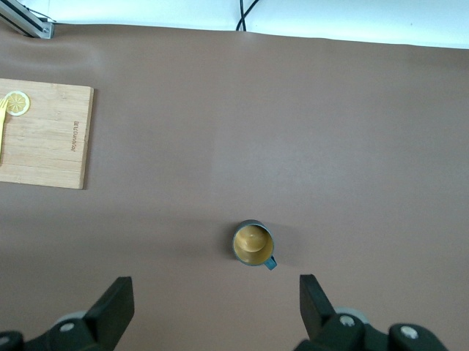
estimated width of the cup: 9 cm
depth of the cutting board: 65 cm
